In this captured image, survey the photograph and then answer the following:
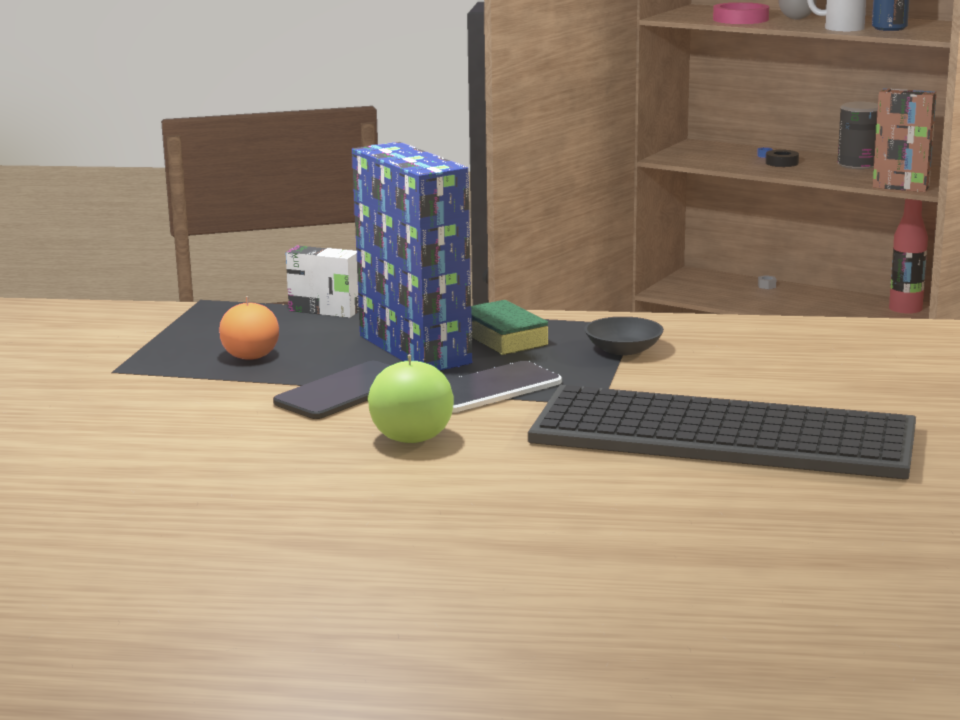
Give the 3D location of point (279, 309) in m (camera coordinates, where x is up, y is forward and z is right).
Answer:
(0.061, 2.030, -0.242)

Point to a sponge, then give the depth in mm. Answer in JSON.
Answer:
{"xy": [507, 327], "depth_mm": 1863}

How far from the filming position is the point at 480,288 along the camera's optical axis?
406.7 centimetres

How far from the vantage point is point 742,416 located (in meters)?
1.639

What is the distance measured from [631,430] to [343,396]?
311 mm

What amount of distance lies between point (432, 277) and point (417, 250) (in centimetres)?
3.4

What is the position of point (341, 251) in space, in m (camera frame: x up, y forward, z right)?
(0.128, 1.995, -0.164)

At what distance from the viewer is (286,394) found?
1739 mm

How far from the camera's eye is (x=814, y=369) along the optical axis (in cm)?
181.0

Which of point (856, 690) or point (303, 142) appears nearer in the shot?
point (856, 690)

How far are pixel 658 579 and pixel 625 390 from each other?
37.9 cm

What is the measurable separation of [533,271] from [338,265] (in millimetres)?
1007

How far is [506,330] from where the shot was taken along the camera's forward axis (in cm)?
185.6

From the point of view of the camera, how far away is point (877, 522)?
1.453 meters

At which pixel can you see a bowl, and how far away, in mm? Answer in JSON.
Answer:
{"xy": [624, 334], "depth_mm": 1901}

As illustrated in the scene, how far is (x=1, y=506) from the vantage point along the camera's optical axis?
151.3cm

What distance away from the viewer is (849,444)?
1569 mm

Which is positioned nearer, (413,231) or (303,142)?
(413,231)
